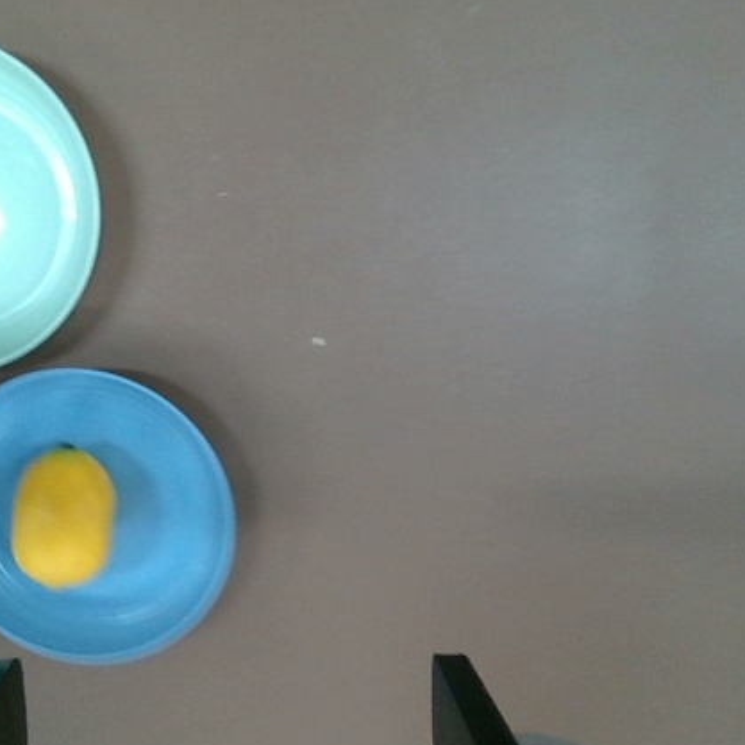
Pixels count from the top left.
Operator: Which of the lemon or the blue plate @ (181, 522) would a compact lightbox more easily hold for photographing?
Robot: The lemon.
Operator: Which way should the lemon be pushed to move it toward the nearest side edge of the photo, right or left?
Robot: Left.
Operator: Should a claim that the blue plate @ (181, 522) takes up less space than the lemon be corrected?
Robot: Yes.
